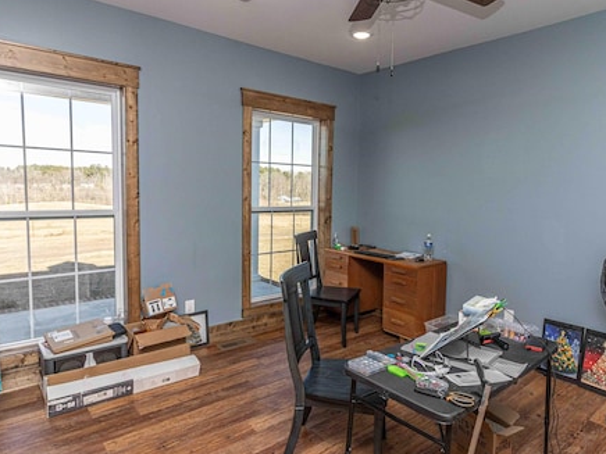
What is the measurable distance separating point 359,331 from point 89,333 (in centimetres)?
240

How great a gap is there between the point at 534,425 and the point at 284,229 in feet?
9.57

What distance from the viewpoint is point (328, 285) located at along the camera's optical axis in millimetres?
4551

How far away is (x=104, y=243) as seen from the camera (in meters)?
3.45

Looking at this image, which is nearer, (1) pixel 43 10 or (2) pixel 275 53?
(1) pixel 43 10

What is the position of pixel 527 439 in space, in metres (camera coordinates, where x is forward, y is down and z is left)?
(2.37, 1.26, -1.34)

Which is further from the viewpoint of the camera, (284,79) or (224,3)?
(284,79)

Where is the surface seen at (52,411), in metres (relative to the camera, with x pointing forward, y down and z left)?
(2.70, 1.16, 1.57)

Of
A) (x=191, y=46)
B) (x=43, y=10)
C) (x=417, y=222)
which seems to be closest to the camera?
(x=43, y=10)

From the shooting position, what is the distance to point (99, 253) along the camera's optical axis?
3435mm

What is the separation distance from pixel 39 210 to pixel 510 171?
3.76 meters

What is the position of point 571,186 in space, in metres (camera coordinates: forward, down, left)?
(3.09, -0.31, -2.10)

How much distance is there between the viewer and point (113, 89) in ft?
11.1

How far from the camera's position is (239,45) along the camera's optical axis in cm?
389

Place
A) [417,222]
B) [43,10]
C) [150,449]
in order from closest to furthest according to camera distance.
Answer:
[150,449], [43,10], [417,222]

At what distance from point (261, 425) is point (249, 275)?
68.9 inches

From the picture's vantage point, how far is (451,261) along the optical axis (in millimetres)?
3973

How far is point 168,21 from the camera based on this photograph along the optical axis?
3490 mm

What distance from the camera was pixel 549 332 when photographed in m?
3.23

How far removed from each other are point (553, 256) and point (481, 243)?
626 millimetres

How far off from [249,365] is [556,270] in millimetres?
2621

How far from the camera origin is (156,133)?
138 inches

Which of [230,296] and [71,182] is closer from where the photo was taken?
[71,182]
